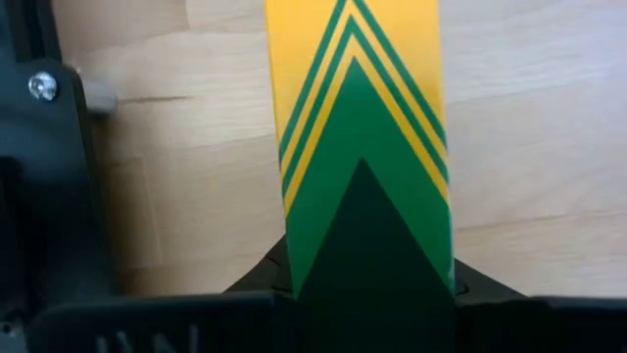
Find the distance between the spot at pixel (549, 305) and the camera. 3.4 centimeters
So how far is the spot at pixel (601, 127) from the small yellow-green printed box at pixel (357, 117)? 11.3 centimeters
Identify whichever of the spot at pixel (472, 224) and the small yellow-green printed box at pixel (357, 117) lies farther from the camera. The spot at pixel (472, 224)
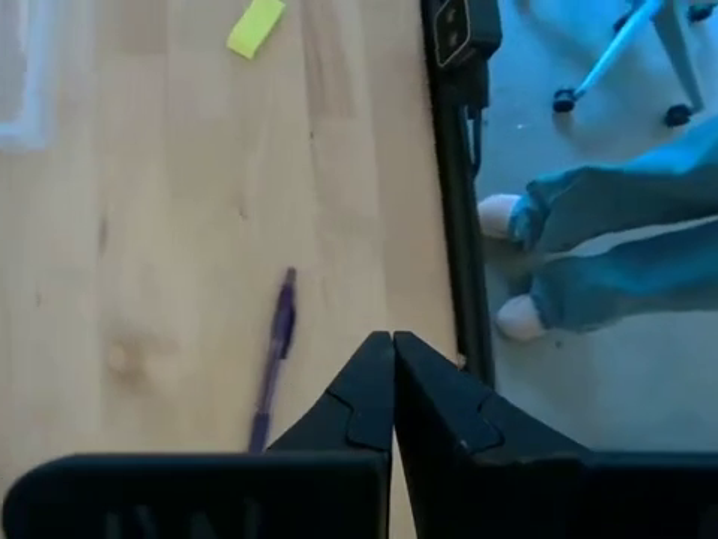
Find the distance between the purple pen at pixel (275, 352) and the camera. 31.9 centimeters
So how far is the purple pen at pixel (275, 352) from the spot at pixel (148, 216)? 12.3 centimeters
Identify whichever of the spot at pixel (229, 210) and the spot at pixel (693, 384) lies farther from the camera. The spot at pixel (693, 384)
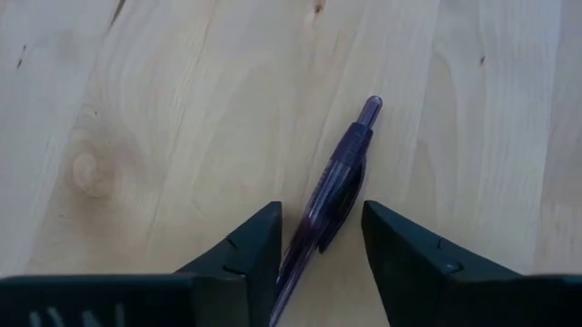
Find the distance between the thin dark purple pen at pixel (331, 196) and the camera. 10.8 centimeters
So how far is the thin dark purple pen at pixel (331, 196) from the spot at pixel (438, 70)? 6.9 centimeters
